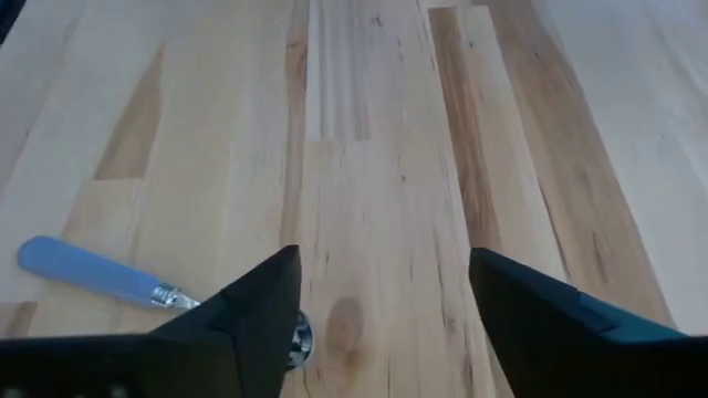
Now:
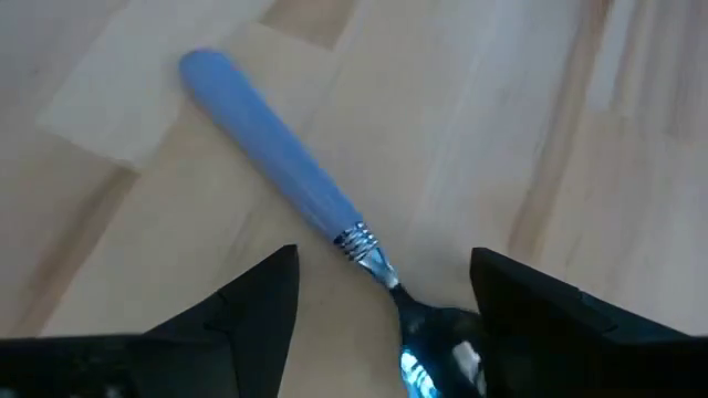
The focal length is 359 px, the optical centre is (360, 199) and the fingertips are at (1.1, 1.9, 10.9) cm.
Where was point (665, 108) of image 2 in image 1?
[352, 125]
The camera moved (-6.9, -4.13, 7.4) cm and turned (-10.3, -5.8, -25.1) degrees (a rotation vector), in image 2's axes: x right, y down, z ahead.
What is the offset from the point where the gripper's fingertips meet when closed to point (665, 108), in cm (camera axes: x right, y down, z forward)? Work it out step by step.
Same point in image 1: (352, 125)
Lens distortion: small
Without the rotation = (352, 125) rotated by (10.3, 5.8, 25.1) degrees = (437, 68)
Disparity in x = 437 - 665 = -228 px
Pixels from centre = 437 - 360 = 77 px
Depth = (focal length * move right - pixels from centre * move ahead) / disparity = (359 * (-6.9) - 77 * 7.4) / (-228) = (-2477.1 - 569.8) / (-228) = -3046.9 / (-228) = 13.4 cm
Right of the camera = (x - centre x) * depth / focal length = (665 - 360) * 13.4 / 359 = 11.4 cm
Down from the camera = (y - centre y) * depth / focal length = (108 - 199) * 13.4 / 359 = -3.4 cm
From the fingertips = (right, down, depth) - fingertips = (11.4, -3.4, 13.4) - (1.1, 1.9, 10.9) = (10.3, -5.3, 2.5) cm
Between the fingers? no
